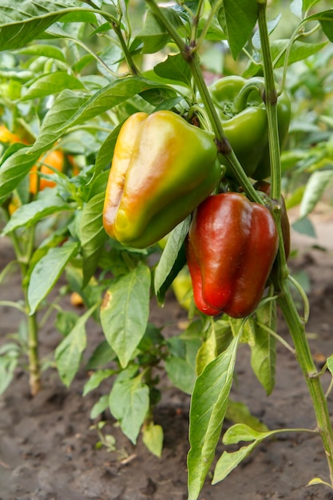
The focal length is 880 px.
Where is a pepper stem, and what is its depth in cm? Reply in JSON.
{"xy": [246, 93], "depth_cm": 69.9}
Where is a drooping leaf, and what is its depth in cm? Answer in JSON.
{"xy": [111, 98], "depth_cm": 63.7}
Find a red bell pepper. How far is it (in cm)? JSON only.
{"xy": [231, 253], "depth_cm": 64.7}
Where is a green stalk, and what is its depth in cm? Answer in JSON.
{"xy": [33, 317], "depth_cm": 103.8}
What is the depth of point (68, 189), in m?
0.852
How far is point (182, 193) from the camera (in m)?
0.627
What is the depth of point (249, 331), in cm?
74.1
